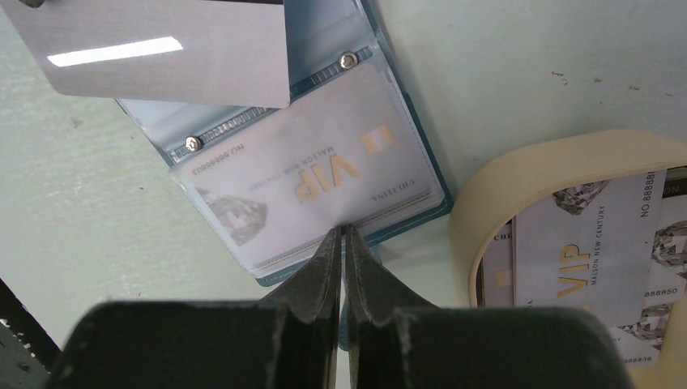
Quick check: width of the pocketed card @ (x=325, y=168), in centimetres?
5.1cm

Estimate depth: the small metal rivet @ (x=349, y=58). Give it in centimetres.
12.3cm

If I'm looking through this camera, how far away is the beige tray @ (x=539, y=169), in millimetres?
119mm

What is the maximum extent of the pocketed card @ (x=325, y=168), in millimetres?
92mm

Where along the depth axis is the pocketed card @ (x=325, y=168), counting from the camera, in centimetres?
13.5cm

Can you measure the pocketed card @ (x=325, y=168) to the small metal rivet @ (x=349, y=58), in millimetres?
41mm

